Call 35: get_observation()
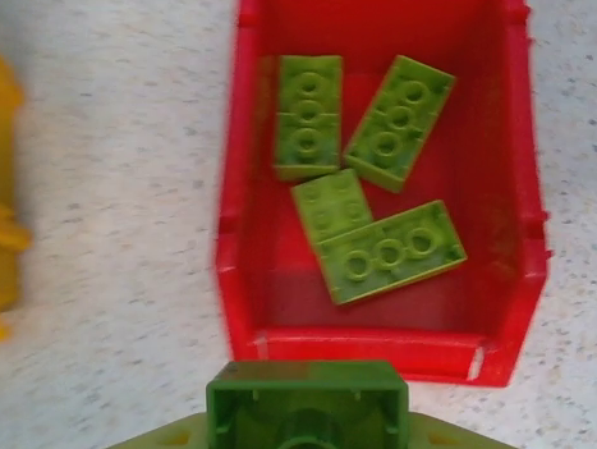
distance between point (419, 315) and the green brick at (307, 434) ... 18.2 centimeters.
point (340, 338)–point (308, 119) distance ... 11.6 centimeters.
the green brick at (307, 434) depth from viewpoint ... 7.5 centimeters.
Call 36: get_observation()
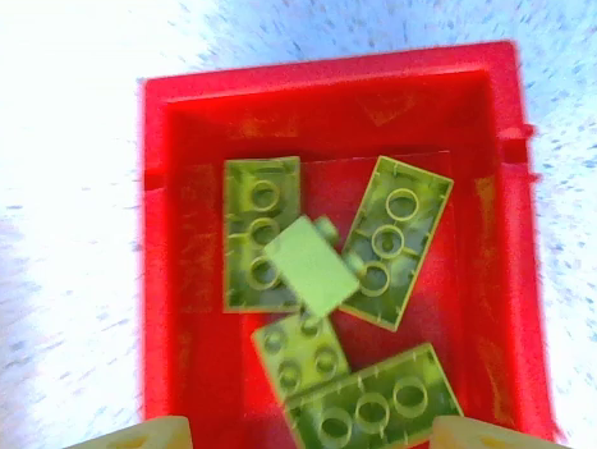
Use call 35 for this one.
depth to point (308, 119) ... 26.1 centimeters.
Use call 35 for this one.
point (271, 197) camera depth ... 25.0 centimeters.
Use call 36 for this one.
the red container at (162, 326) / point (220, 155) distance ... 8.1 centimeters.
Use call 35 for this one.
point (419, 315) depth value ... 24.7 centimeters.
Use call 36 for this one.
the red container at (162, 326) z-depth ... 15.3 centimeters.
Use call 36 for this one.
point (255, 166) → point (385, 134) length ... 5.6 centimeters.
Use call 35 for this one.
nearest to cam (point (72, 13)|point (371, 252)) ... Point (371, 252).
